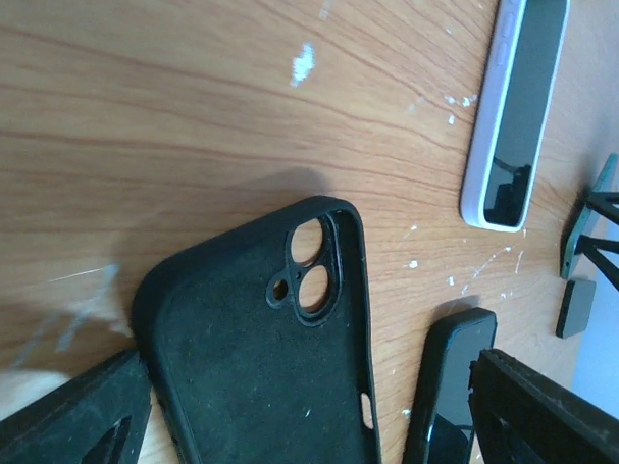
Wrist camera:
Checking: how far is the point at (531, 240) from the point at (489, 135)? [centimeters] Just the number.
16.7
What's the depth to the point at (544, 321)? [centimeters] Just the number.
42.0
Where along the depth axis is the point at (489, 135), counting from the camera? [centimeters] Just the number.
20.0
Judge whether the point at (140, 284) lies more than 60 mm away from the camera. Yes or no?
Yes
